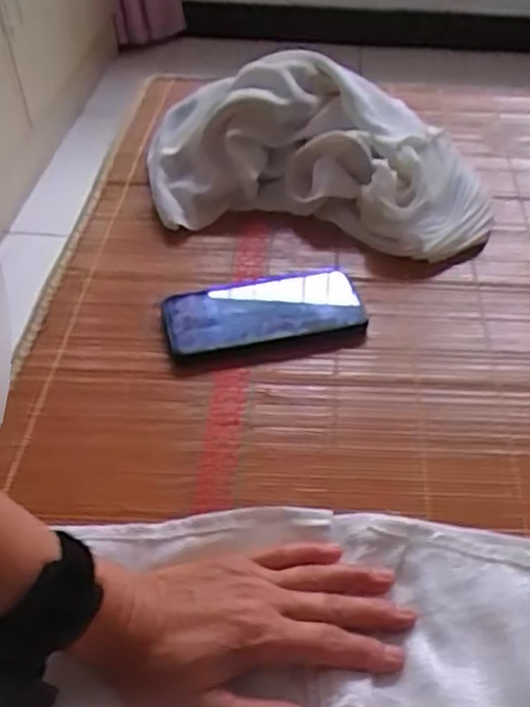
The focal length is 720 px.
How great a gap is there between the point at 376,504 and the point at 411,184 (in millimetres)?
350

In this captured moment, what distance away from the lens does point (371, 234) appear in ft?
2.21

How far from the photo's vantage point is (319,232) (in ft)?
2.29

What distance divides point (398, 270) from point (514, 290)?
0.349 ft

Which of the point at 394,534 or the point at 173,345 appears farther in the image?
the point at 173,345

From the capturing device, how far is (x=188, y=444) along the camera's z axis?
515mm

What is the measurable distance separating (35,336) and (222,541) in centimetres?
25.3

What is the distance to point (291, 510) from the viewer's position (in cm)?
46.1

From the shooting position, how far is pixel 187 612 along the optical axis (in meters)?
0.39

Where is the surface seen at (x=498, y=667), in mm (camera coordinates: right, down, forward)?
(130, 175, 385)

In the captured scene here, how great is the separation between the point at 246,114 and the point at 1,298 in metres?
1.22

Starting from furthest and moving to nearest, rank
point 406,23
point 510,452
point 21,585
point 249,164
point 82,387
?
point 406,23 > point 249,164 > point 82,387 > point 510,452 > point 21,585

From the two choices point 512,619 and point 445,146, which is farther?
point 445,146

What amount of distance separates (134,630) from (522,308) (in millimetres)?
423

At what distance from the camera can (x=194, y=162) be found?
2.408 ft

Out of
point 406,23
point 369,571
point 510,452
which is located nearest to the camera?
point 369,571

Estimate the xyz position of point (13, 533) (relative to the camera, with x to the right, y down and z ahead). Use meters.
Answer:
(-0.125, 0.090, 0.367)

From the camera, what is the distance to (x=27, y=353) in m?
0.58

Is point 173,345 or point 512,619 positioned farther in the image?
point 173,345

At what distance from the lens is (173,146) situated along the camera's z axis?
74.9cm

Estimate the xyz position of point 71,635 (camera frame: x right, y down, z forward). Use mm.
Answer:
(-98, 144, 369)

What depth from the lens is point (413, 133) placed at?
2.396 ft

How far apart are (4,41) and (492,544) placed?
148.2 cm
